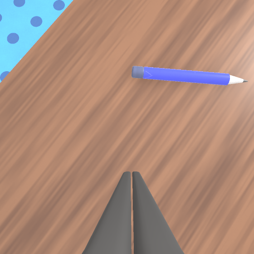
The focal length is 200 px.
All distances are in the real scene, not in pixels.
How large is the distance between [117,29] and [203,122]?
0.107 meters

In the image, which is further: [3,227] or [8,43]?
[8,43]

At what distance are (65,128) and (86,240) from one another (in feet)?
0.281

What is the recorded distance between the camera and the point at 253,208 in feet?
0.514

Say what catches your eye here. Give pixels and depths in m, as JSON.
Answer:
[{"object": "pen", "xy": [184, 76], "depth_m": 0.161}]

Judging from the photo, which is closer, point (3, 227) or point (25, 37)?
point (3, 227)

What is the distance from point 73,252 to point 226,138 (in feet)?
0.479

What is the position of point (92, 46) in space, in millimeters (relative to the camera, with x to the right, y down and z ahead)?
(-29, -68, 173)

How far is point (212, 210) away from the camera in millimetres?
156

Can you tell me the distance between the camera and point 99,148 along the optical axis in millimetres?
161

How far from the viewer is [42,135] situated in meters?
0.161

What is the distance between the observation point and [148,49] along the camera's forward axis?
17.4cm

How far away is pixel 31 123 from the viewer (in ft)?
0.532

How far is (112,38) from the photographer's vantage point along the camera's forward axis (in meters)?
0.174

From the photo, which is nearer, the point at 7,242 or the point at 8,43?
the point at 7,242

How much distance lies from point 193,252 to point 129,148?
9.1cm

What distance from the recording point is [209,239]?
15.2 centimetres

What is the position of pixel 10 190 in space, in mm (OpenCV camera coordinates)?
(-88, 49, 154)
